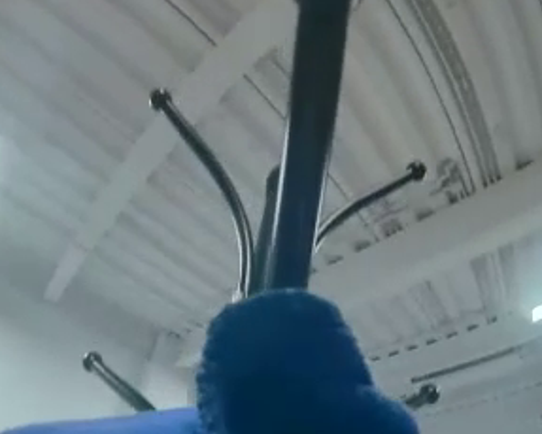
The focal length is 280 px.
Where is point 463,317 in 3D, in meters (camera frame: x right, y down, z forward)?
(2.122, 1.015, 2.640)

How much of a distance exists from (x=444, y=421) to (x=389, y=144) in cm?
635.1

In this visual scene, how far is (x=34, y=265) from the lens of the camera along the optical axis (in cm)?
248.8

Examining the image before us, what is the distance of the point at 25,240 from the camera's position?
91.67 inches

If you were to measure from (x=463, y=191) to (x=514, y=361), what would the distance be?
9.106 ft

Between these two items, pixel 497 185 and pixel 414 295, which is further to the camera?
pixel 414 295

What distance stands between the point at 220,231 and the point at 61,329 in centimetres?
209.9

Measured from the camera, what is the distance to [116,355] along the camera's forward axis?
8.895ft

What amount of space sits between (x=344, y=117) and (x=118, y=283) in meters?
2.611

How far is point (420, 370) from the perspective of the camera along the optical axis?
2.930 meters

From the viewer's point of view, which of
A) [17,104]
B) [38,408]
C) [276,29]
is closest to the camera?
[276,29]

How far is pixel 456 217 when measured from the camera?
175.0 cm

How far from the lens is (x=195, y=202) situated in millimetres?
1995

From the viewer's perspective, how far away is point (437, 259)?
1.705 meters

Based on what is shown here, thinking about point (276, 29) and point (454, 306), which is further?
point (454, 306)

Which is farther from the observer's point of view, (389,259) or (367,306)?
(367,306)

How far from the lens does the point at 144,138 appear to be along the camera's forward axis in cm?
139.3

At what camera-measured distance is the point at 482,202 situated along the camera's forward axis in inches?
65.69

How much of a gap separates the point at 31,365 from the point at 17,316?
20.23 inches

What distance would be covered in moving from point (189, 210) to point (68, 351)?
2.094 meters

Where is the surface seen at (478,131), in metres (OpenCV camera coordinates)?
(1.219, -0.554, 1.503)

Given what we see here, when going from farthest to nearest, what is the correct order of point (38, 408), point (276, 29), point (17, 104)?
1. point (38, 408)
2. point (17, 104)
3. point (276, 29)

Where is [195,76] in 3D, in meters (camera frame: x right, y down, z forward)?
(-0.322, -0.626, 1.207)
